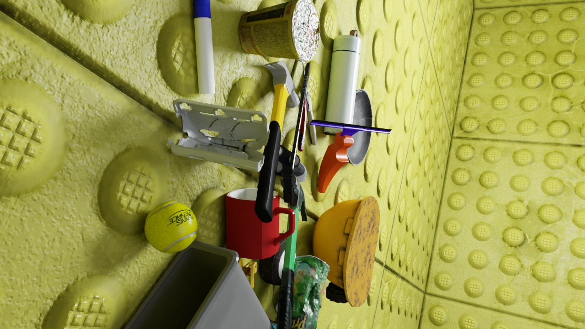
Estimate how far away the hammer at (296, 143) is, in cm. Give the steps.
Edges: (308, 62), (286, 203)
Physical size parallel to the image plane ≈ 25.6 cm
Size in the image = √((308 − 286)² + (203 − 62)²) = 143 px
Focal length ≈ 420 px
Distance = focal length × physical size / size in the image = 420 × 25.6 / 143 = 75.2 cm
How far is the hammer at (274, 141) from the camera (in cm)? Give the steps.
Edges: (280, 61), (271, 220)
Physical size parallel to the image plane ≈ 25.8 cm
Size in the image = √((280 − 271)² + (220 − 61)²) = 159 px
Distance = focal length × physical size / size in the image = 420 × 25.8 / 159 = 68.2 cm
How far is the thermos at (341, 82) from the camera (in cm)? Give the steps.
Edges: (353, 30), (343, 123)
Physical size parallel to the image plane ≈ 22.0 cm
Size in the image = √((353 − 343)² + (123 − 30)²) = 94 px
Distance = focal length × physical size / size in the image = 420 × 22.0 / 94 = 98.3 cm
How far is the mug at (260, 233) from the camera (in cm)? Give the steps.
Edges: (255, 188), (255, 259)
Physical size parallel to the image plane ≈ 11.7 cm
Size in the image = 259 − 188 = 71 px
Distance = focal length × physical size / size in the image = 420 × 11.7 / 71 = 69.2 cm
